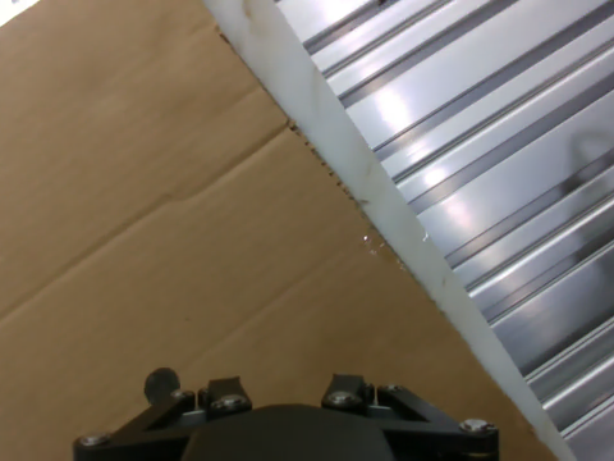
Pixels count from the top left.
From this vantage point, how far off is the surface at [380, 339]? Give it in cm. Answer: It's about 34.4 cm away.
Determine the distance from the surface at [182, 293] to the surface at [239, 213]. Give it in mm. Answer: ~58 mm
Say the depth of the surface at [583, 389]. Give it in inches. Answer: It's about 14.0 in away.
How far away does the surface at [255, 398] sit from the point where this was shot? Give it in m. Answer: Depth: 0.338 m.
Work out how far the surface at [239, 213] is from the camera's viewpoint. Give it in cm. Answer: 34.5 cm or so.
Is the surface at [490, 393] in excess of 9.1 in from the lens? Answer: yes
